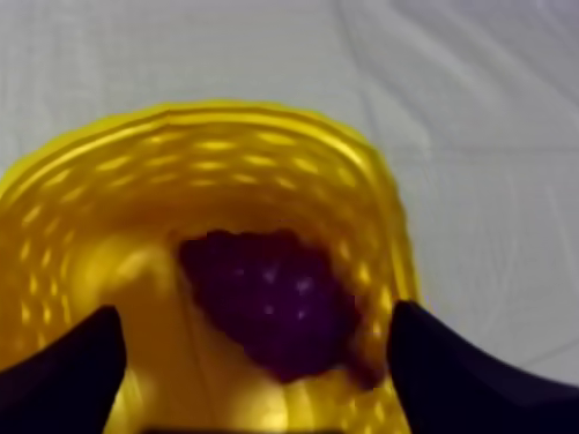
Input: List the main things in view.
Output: Yellow basket, dark purple grape-like bunch, pale sheet, dark gripper fingers
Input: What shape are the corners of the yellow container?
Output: Rounded
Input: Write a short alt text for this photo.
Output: Purple bunch in a yellow basket
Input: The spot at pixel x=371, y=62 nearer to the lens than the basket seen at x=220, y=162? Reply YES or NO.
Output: NO
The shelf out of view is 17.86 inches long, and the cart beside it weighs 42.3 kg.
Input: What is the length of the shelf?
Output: 17.86 inches
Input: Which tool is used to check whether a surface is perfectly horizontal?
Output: A spirit level
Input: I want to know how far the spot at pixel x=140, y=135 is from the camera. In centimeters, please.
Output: roughly 18.1 centimeters
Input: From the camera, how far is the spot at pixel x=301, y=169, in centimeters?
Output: roughly 21.9 centimeters
